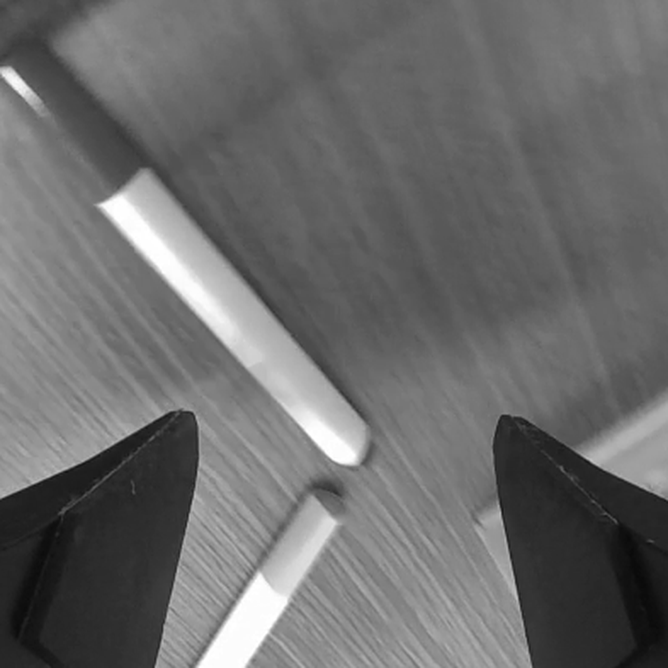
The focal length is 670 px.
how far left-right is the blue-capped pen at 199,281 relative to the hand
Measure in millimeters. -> left: 32
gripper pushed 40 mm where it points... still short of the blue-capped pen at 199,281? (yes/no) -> No
